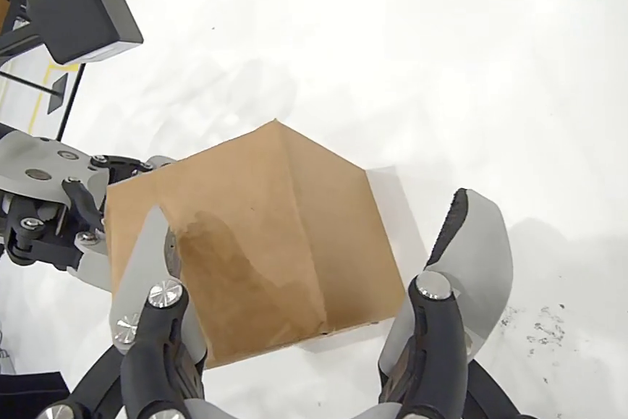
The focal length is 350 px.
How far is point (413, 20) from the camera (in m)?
0.195
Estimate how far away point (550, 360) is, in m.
0.133
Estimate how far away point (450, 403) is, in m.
0.065
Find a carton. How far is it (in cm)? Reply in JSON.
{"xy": [270, 234], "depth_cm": 12.4}
